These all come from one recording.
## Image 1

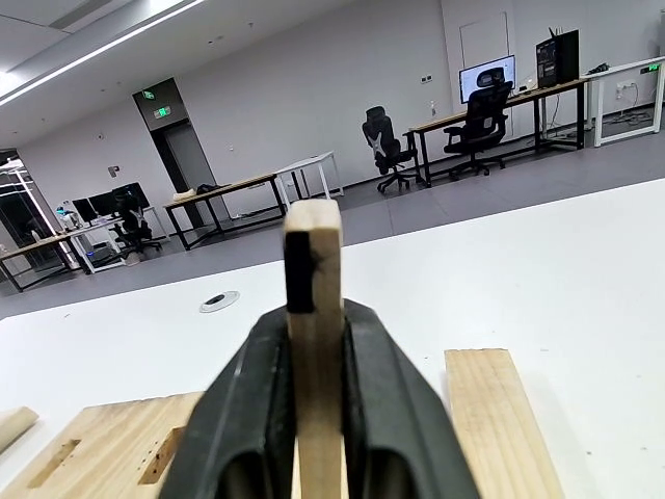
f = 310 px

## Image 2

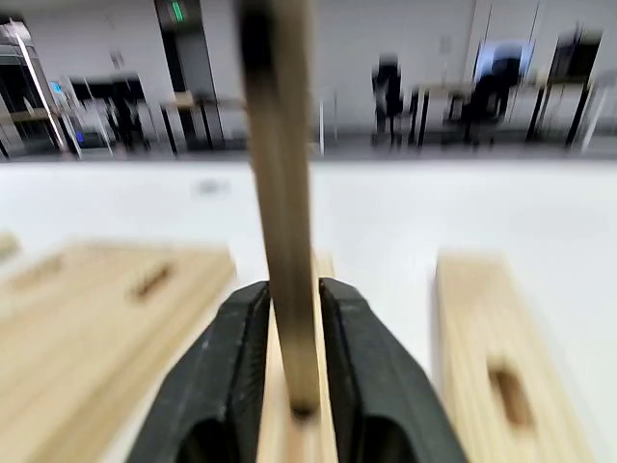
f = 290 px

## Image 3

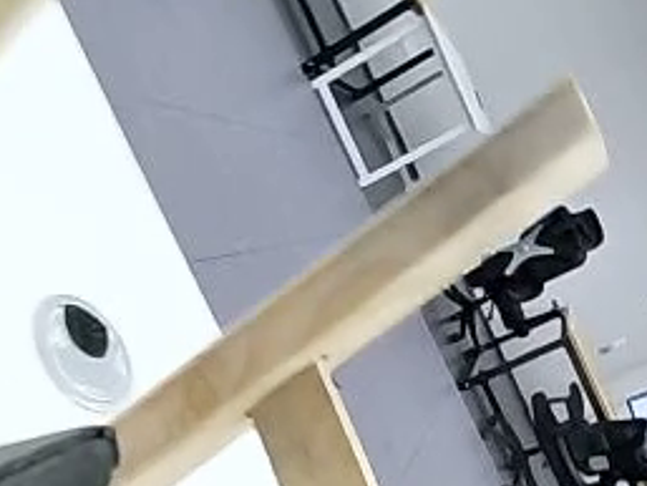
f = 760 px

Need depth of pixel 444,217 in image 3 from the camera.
In camera coordinates, pixel 444,217 in image 3 has a depth of 18.2 cm.

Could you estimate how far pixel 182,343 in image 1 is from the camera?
From where the picture was taken, pixel 182,343 in image 1 is about 34.7 cm away.

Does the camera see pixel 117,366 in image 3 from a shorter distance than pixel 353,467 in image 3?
No.

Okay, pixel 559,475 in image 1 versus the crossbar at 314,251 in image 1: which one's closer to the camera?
Comparing how far pixel 559,475 in image 1 and the crossbar at 314,251 in image 1 are from the camera, the nearer is the crossbar at 314,251 in image 1.

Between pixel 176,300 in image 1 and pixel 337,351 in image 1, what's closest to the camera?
Between pixel 176,300 in image 1 and pixel 337,351 in image 1, the one closer to the camera is pixel 337,351 in image 1.

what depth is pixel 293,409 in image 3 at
Pixel 293,409 in image 3 lies at roughly 20.1 cm from the camera.

